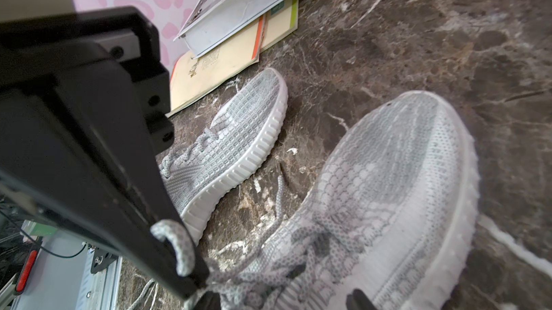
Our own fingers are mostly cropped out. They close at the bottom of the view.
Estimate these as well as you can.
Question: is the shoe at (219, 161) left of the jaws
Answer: yes

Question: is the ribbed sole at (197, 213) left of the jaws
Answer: yes

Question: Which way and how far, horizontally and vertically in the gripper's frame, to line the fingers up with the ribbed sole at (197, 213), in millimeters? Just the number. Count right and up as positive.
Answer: (-89, -53)

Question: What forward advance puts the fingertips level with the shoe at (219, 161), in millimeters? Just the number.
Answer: 149

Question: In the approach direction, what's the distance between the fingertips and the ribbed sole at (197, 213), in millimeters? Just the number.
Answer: 135

